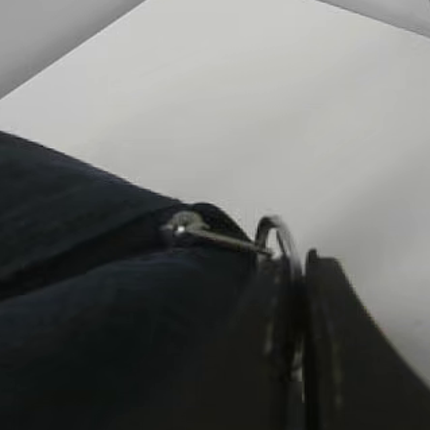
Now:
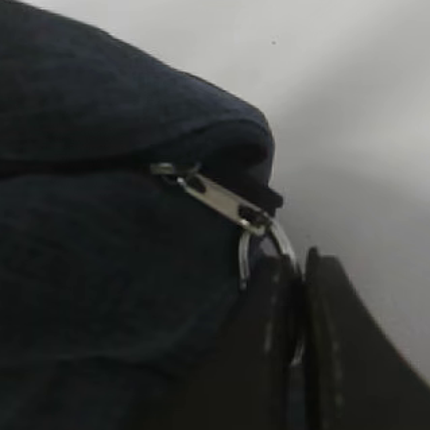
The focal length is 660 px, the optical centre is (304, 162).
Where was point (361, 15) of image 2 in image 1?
[336, 200]
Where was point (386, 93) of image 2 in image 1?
[359, 274]
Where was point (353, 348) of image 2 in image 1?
on the gripper
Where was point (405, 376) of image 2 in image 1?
on the gripper
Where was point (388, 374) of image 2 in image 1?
on the gripper
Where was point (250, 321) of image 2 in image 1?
on the gripper
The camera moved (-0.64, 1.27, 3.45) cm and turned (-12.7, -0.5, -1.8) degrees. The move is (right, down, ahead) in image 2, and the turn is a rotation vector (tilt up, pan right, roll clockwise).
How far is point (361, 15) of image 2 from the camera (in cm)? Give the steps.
Same point in image 1: (336, 200)
Lens distortion: small
Corrected for the turn = (336, 200) rotated by (12.7, 0.5, 1.8) degrees = (343, 54)
Disparity in y = 54 - 15 = 39 px
Pixels from centre = 54 - 162 = -108 px
Depth = (focal length * move down - pixels from centre * move ahead) / disparity = (660 * 1.27 - (-108) * 3.45) / 39 = (838.2 - (-372.6)) / 39 = 1210.8 / 39 = 31.0 cm
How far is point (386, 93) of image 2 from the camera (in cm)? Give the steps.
Same point in image 1: (359, 274)
Lens distortion: small
Corrected for the turn = (359, 274) rotated by (12.7, 0.5, 1.8) degrees = (363, 128)
Disparity in y = 128 - 93 = 35 px
Pixels from centre = 128 - 162 = -34 px
Depth = (focal length * move down - pixels from centre * move ahead) / disparity = (660 * 1.27 - (-34) * 3.45) / 35 = (838.2 - (-117.3)) / 35 = 955.5 / 35 = 27.3 cm
